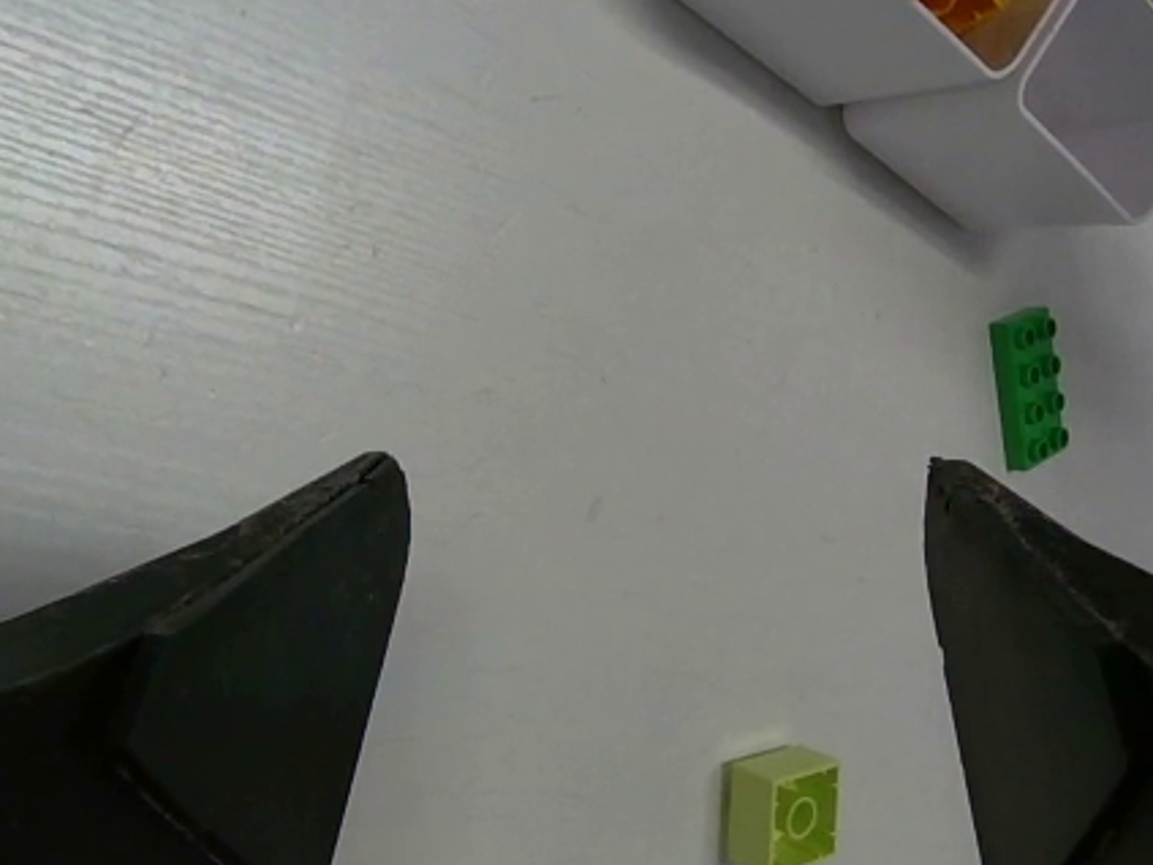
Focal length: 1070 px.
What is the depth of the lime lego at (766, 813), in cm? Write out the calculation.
Actual size ≈ 3.9 cm
Opposite edges: (721, 813), (838, 813)
Apparent size = 838 − 721 = 117 px
Distance from the camera = focal length × actual size ÷ apparent size = 1070 × 3.9 ÷ 117 = 35.7 cm
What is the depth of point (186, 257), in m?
0.24
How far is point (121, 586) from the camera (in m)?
0.10
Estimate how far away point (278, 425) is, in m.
0.25
